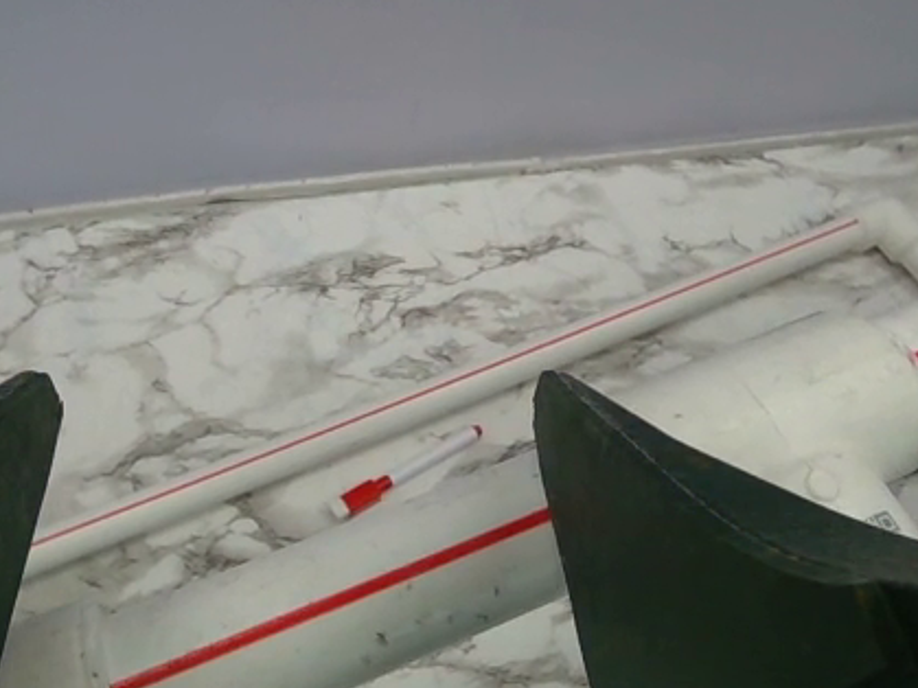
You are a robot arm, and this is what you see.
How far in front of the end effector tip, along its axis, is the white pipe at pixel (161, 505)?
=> 15.8 cm
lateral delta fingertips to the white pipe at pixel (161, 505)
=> 10.3 cm left
